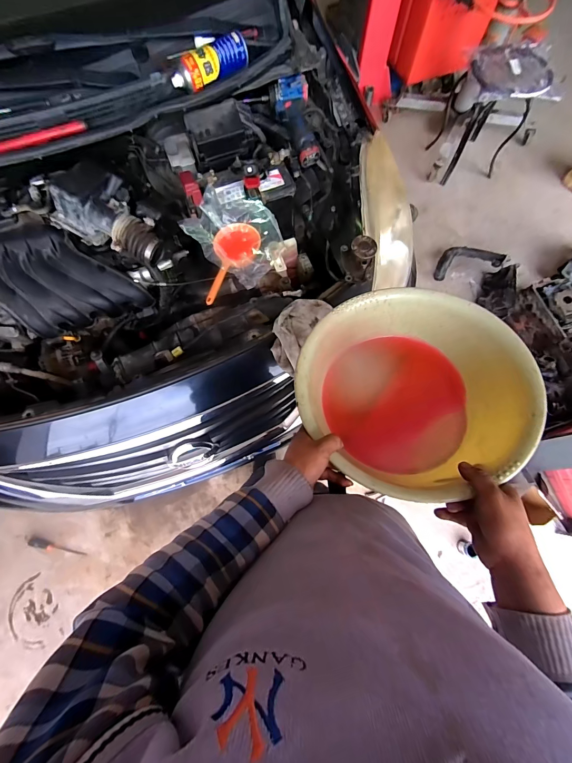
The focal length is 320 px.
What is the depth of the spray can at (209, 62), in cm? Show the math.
Edges: (171, 82), (247, 46)
True size across the line of sight ≈ 19.4 cm
Size in the image = √((247 - 171)² + (82 - 46)²) = 84 px
Depth = focal length × true size / size in the image = 320 × 19.4 / 84 = 73.9 cm
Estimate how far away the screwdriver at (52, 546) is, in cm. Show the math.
Edges: (29, 538), (86, 556)
True size across the line of sight ≈ 24.1 cm
Size in the image = √((86 - 29)² + (556 - 538)²) = 60 px
Depth = focal length × true size / size in the image = 320 × 24.1 / 60 = 128.5 cm
